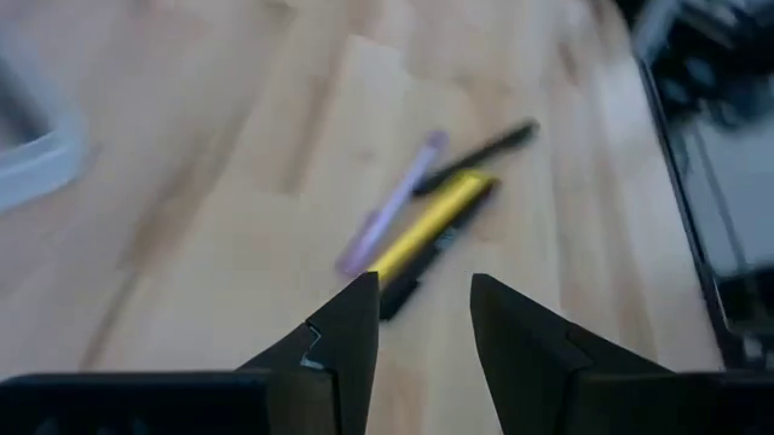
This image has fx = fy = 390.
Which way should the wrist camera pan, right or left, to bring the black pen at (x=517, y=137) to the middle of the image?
right

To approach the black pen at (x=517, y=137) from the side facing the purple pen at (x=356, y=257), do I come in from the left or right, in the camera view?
left

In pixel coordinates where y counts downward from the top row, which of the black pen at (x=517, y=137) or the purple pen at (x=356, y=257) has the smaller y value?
the black pen

